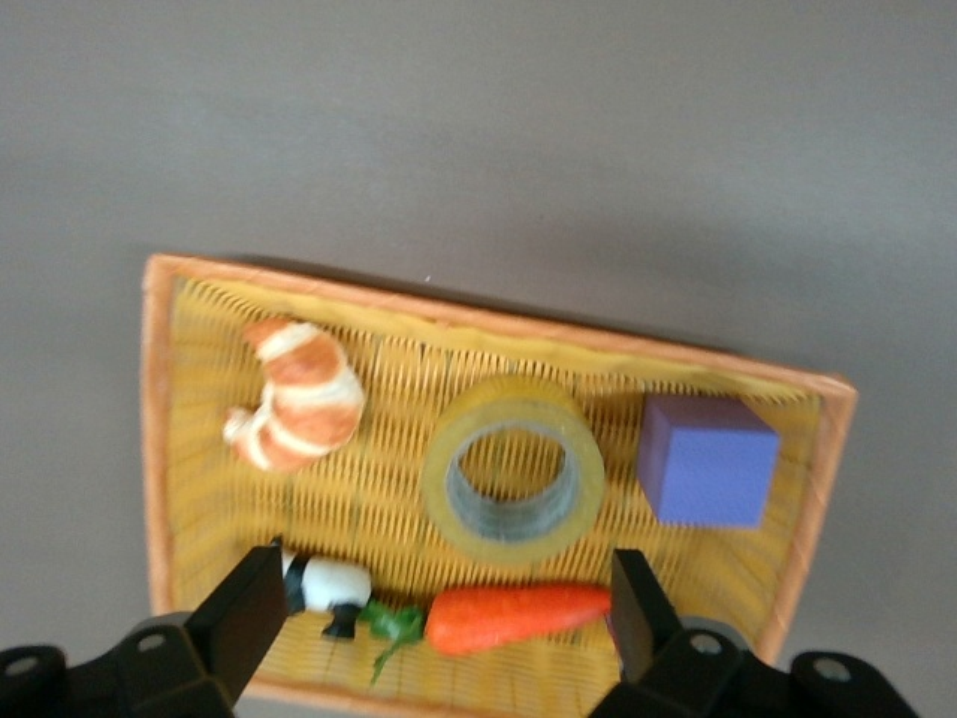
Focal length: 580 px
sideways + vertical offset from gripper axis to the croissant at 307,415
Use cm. left: 9.2, then up: 1.8
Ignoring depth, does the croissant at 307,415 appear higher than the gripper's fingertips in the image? yes
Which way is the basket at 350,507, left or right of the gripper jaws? left
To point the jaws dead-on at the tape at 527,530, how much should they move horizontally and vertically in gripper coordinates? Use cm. right: 3.8, then down: 6.2
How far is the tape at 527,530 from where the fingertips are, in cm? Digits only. 21.8
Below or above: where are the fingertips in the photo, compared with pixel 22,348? below
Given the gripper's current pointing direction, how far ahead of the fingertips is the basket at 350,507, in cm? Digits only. 24.4
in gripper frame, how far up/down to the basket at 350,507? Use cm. down: 6.1
